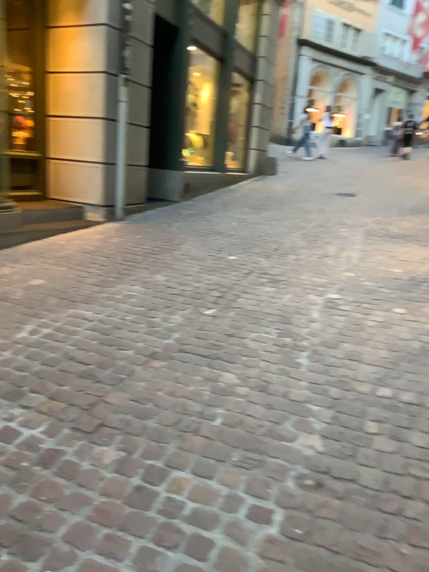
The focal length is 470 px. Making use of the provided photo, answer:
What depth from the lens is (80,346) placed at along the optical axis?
2539 millimetres

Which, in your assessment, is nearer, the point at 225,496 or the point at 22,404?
the point at 225,496

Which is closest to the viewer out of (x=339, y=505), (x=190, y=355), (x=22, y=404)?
(x=339, y=505)

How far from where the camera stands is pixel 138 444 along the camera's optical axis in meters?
1.80

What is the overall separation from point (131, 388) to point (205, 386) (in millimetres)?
343

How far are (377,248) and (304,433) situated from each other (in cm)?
337

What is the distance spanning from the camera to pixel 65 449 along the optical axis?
176 centimetres

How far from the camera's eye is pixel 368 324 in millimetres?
2998

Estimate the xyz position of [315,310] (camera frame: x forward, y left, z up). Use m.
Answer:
(3.19, -0.69, -0.21)

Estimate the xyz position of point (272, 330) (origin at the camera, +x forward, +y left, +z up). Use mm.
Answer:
(2861, -359, -310)

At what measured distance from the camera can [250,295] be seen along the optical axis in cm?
343

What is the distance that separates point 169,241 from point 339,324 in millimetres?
2250

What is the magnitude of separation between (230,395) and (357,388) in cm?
62

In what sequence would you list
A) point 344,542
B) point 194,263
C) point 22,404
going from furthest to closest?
1. point 194,263
2. point 22,404
3. point 344,542

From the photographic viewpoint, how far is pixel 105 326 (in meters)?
2.80

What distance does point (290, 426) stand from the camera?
1942mm

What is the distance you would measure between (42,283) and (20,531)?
224cm

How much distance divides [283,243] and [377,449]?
323 centimetres

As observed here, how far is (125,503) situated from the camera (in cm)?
152

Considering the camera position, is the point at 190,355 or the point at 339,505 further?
the point at 190,355

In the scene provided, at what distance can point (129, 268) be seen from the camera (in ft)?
12.7

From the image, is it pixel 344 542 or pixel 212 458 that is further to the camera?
pixel 212 458

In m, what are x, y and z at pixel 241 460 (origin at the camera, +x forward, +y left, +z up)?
(1.74, -0.10, -0.67)
